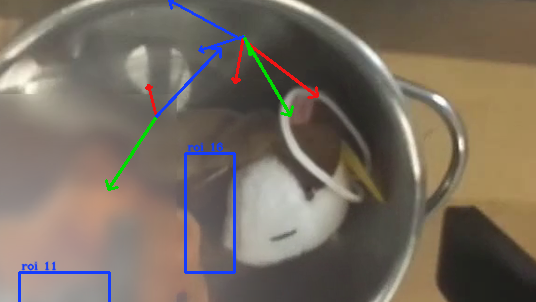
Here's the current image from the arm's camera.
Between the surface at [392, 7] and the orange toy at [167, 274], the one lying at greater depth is the surface at [392, 7].
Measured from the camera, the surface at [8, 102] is 177mm away.
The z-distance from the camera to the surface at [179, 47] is 189mm.
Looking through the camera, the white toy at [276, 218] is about 186mm away.
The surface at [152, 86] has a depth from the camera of 192mm.
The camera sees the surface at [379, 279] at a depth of 197mm.
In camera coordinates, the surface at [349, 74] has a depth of 188mm.
